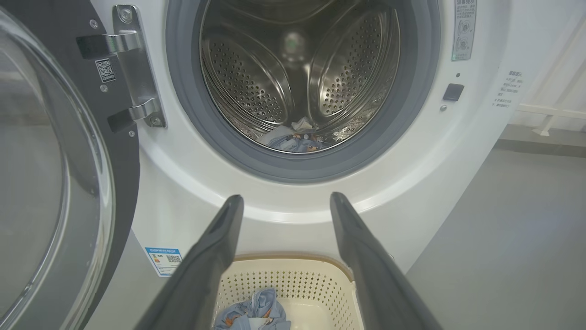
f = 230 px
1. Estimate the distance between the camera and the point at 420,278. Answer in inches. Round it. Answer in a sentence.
The camera sees the point at 420,278 at a depth of 21 in.
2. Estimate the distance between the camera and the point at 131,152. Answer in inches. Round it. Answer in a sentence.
The camera sees the point at 131,152 at a depth of 10 in.
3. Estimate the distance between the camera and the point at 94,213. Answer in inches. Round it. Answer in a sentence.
The camera sees the point at 94,213 at a depth of 7 in.
